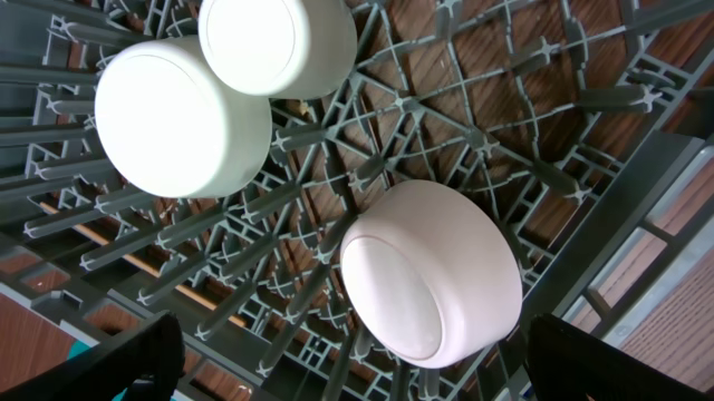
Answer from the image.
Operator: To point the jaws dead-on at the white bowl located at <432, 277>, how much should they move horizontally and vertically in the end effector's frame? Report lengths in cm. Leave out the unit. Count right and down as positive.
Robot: [+3.9, +4.1]
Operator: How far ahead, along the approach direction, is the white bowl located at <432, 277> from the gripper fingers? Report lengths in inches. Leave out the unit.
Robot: 3.1
